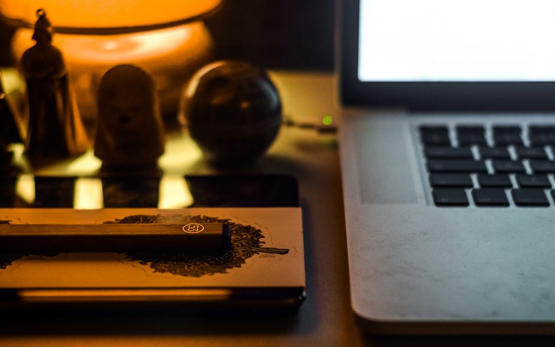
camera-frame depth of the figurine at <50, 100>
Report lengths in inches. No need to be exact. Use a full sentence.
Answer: Seen from the camera, the figurine at <50, 100> lies at a depth of 17 in.
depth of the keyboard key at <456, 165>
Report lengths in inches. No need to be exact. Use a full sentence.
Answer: Seen from the camera, the keyboard key at <456, 165> lies at a depth of 17 in.
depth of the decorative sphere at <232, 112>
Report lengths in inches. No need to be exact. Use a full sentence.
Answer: Seen from the camera, the decorative sphere at <232, 112> lies at a depth of 17 in.
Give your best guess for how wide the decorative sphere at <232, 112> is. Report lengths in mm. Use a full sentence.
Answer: The true width of the decorative sphere at <232, 112> is 54 mm.
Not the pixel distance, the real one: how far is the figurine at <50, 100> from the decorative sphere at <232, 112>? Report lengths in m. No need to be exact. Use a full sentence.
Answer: Measured in 3D, the distance from the figurine at <50, 100> to the decorative sphere at <232, 112> is 0.09 m.
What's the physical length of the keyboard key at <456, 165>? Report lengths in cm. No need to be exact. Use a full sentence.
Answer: The overall length of the keyboard key at <456, 165> works out to 3 cm.
